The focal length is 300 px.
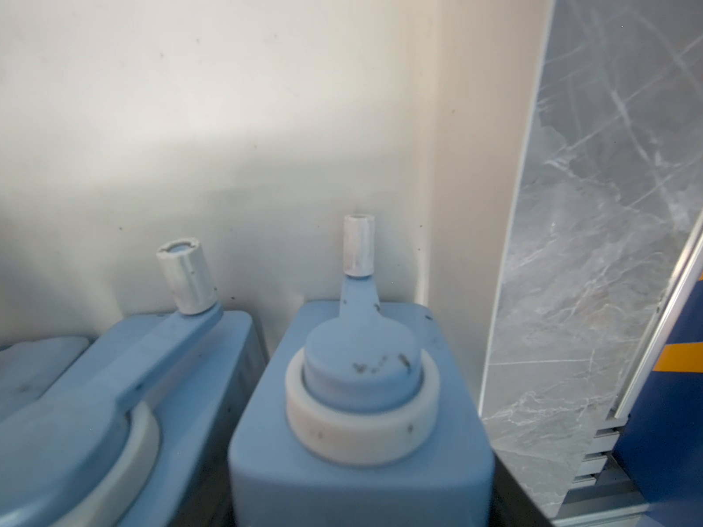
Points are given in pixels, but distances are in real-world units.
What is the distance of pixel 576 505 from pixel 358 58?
0.36 m

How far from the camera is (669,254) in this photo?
0.14 meters

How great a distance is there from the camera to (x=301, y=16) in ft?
0.28

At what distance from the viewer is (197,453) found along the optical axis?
7.1cm

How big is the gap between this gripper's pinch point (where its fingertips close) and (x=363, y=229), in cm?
6.1

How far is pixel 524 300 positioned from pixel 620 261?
4.7 centimetres

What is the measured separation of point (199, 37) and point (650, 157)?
16.8cm

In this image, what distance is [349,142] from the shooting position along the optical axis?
10.0cm

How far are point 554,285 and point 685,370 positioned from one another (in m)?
0.19

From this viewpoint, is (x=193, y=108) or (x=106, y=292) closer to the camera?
(x=193, y=108)

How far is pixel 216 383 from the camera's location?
8.6 centimetres

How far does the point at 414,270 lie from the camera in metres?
0.12

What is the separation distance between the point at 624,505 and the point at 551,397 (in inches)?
7.56

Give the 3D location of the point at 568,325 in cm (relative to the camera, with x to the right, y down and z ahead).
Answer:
(11.4, 3.0, 15.1)

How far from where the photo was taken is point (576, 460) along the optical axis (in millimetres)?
210

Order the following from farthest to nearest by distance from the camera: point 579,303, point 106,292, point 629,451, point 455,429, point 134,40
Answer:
point 629,451 → point 579,303 → point 106,292 → point 134,40 → point 455,429

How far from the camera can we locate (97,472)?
0.06 meters

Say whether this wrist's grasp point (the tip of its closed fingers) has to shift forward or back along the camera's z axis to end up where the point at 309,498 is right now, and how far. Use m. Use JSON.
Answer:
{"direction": "back", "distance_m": 0.042}

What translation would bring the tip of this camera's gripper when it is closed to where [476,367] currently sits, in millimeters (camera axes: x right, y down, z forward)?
(38, -16, 3)

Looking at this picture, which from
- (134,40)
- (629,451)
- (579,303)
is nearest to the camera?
(134,40)

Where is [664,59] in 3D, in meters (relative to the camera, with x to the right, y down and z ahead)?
(0.110, -0.067, 0.098)

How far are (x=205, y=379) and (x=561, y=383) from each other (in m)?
0.19

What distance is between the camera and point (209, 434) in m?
0.08

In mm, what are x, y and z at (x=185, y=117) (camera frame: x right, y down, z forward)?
(-51, -42, 93)

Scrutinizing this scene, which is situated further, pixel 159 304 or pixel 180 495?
pixel 159 304

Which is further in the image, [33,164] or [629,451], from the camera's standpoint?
[629,451]

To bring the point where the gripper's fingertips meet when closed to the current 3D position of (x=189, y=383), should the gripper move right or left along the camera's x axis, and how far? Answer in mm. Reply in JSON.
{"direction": "left", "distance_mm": 50}
